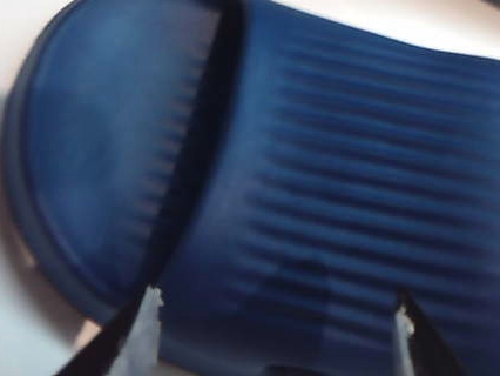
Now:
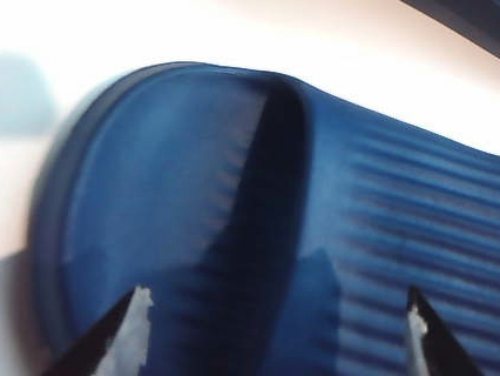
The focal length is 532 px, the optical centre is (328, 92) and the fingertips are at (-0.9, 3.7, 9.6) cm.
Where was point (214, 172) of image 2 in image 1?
[171, 82]
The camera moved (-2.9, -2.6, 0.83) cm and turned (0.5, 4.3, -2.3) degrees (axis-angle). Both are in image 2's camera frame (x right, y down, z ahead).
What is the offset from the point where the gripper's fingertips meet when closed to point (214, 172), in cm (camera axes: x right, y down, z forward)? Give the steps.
Same point in image 1: (171, 82)
Lens distortion: small
Without the rotation = (171, 82) rotated by (-0.5, -4.3, 2.3) degrees = (127, 79)
Shift in y = 79 - 172 = -93 px
Pixels from centre = 79 - 92 = -13 px
Depth = (focal length · move down - pixels from centre · move ahead) / shift = (532 · (-2.6) - (-13) · 0.83) / (-93) = (-1383.2 - (-10.79)) / (-93) = -1372.41 / (-93) = 14.8 cm
Right of the camera = (x - centre x) · depth / focal length = (214 - 328) · 14.8 / 532 = -3.2 cm
Down from the camera = (y - centre y) · depth / focal length = (172 - 92) · 14.8 / 532 = 2.2 cm
From the fingertips = (right, down, depth) - fingertips = (-3.2, 2.2, 14.8) - (-0.9, 3.7, 9.6) = (-2.3, -1.5, 5.2) cm
Between the fingers? no
